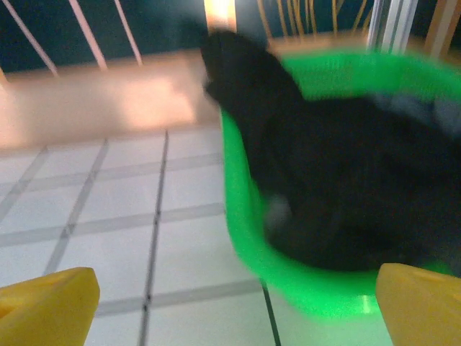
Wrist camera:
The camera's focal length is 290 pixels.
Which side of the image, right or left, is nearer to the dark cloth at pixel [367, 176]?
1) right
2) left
1
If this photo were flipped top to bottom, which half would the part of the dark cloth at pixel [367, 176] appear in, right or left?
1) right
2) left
1
